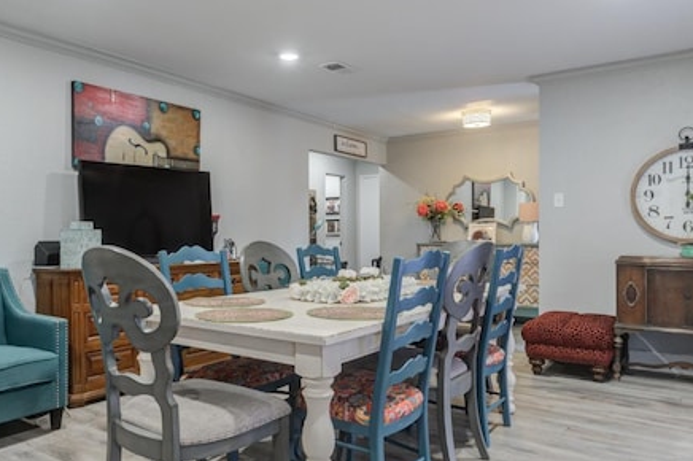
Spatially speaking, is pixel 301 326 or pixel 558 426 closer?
pixel 301 326

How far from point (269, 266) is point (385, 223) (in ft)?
16.1

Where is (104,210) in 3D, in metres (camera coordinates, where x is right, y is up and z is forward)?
(-1.68, 0.14, 3.83)

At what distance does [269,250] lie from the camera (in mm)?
3457

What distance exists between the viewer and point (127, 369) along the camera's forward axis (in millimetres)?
3726

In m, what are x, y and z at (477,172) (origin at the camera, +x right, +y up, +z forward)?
(1.64, 0.74, 7.56)

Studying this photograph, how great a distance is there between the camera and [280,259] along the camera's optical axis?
3.52 m

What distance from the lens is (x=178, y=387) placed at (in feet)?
6.79

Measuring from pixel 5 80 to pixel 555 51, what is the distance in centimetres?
378

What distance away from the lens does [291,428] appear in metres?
2.29

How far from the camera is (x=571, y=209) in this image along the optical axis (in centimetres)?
502

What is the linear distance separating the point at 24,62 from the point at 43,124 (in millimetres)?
407

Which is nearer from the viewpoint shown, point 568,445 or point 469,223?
point 568,445

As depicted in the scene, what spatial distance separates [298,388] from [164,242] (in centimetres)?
211

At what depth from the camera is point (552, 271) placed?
5096 mm

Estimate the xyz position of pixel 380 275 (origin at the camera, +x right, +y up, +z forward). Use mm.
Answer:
(180, -251, 3224)

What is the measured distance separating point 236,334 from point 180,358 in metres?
0.72

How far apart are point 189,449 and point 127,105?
3.24 meters

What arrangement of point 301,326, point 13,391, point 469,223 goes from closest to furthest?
1. point 301,326
2. point 13,391
3. point 469,223

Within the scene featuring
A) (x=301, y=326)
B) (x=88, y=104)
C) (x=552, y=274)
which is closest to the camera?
(x=301, y=326)

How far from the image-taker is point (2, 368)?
2.71 metres

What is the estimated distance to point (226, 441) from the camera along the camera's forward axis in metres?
1.77

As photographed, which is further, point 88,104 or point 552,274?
point 552,274
